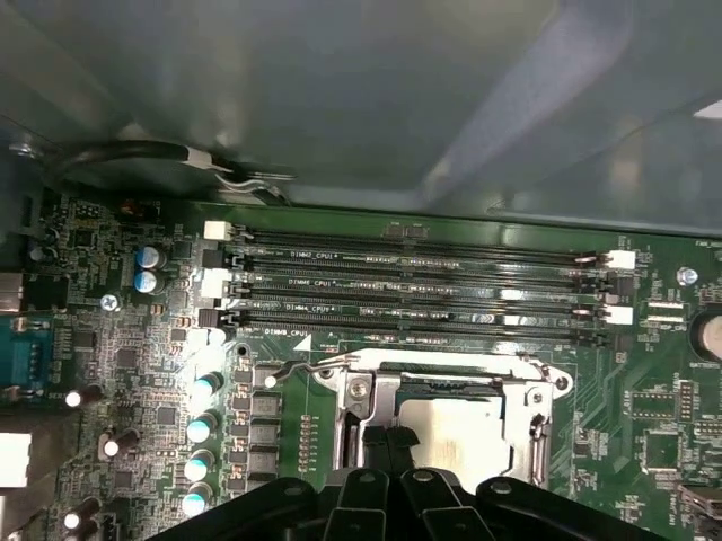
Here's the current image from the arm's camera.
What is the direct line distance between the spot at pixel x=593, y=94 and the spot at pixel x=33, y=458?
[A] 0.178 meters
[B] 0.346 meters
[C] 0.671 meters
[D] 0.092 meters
A
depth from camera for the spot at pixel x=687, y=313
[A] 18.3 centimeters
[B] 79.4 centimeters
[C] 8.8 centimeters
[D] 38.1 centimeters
A
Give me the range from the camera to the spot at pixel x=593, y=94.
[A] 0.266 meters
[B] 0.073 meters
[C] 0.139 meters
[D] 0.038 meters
B
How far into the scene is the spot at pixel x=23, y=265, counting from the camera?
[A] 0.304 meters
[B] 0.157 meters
B
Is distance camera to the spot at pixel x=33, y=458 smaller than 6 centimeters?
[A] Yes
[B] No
B
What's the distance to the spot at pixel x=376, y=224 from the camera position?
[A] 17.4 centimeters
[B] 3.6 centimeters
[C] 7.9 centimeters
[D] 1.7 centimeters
A
